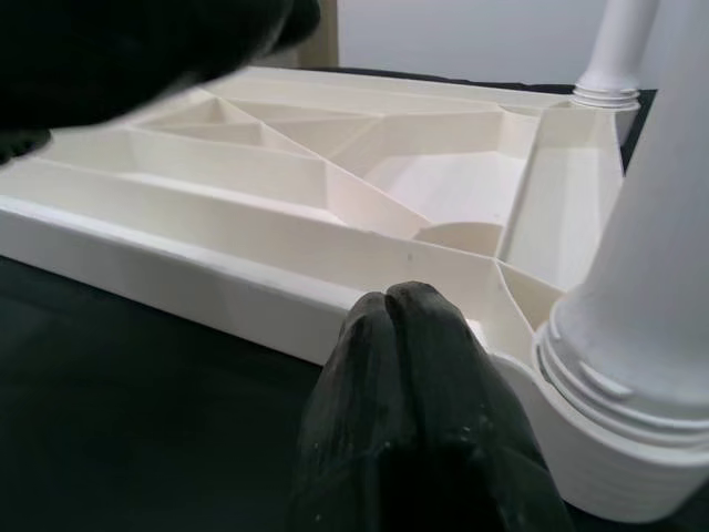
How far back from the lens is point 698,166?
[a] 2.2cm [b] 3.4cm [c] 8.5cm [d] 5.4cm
[c] 8.5cm
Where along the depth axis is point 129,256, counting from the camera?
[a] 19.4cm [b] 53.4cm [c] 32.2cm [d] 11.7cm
[a] 19.4cm
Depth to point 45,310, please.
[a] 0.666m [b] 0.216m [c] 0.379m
[b] 0.216m
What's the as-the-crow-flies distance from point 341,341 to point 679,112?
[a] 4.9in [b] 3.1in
[b] 3.1in
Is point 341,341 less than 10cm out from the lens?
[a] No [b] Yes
[b] Yes
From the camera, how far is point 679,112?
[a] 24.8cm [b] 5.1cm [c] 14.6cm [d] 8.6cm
[d] 8.6cm
